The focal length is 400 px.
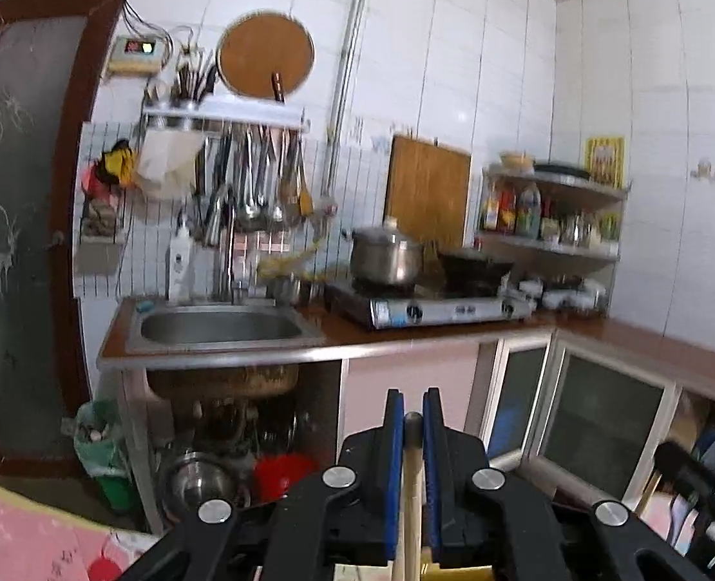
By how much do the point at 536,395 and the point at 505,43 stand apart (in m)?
1.807

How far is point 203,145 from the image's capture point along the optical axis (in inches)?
47.12

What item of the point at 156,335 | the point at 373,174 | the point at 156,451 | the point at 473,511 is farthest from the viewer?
the point at 373,174

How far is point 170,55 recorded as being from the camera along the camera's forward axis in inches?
43.19

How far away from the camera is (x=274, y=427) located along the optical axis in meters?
1.352

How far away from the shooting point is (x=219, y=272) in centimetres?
134.6

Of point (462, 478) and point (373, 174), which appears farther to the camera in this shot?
point (373, 174)

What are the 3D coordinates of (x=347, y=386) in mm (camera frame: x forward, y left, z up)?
(1061, 30, -258)

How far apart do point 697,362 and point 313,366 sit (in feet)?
4.466

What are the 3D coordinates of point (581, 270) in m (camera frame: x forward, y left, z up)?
(1.842, -1.158, 0.115)

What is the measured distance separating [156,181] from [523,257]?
1.761 m

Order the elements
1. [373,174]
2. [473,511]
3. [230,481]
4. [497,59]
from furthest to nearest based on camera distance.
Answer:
[497,59], [373,174], [230,481], [473,511]

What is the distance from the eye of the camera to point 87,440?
0.989 meters

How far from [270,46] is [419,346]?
1.182 metres

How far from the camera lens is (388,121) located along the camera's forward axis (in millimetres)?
1553

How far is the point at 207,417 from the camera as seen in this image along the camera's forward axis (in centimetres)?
133.4

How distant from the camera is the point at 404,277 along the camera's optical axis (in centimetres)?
125.5

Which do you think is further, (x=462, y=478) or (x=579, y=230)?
(x=579, y=230)

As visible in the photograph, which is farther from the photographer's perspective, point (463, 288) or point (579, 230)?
point (579, 230)

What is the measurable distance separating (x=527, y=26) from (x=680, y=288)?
1683mm

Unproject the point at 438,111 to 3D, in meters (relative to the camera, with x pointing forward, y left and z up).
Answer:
(1.653, -0.345, 0.814)

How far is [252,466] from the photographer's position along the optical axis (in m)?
1.201

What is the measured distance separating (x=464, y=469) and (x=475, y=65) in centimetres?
206.0
